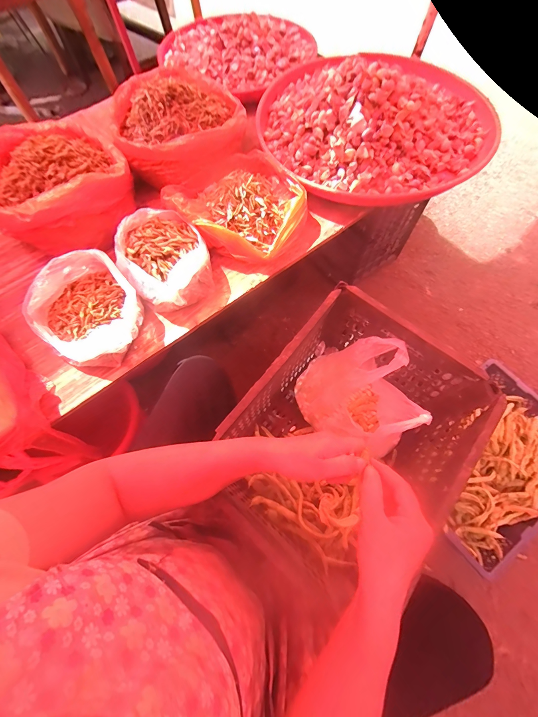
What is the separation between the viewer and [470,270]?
1.18 m

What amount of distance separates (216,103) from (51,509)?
913 millimetres

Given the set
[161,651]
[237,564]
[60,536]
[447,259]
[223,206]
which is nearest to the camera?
[161,651]

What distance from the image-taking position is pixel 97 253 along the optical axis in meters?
0.57

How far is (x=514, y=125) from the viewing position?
5.239ft

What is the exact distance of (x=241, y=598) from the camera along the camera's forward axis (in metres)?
0.35

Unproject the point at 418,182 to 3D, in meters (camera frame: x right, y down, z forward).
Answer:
(0.354, -0.416, 0.667)

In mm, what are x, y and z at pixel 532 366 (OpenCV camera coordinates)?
(930, 29, 997)

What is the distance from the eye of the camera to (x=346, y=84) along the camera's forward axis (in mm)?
674

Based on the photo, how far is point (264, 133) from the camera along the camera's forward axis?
764 millimetres

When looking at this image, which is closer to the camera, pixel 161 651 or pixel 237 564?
pixel 161 651

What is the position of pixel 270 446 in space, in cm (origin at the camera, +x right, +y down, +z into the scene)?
(0.2, 11.1, 35.6)

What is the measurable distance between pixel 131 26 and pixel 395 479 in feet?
7.76

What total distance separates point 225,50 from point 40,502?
4.197ft

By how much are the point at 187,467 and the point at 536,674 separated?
1.04 m

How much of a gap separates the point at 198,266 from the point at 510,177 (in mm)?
1690

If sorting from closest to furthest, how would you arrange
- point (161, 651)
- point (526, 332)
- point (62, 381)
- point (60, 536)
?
point (161, 651), point (60, 536), point (62, 381), point (526, 332)

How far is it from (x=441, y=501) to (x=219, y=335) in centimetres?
84.1

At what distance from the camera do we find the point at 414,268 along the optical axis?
3.926ft

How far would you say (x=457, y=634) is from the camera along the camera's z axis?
39.1 centimetres

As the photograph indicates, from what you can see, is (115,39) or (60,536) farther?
(115,39)

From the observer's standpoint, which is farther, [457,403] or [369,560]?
[457,403]

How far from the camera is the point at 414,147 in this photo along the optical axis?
69.1 centimetres
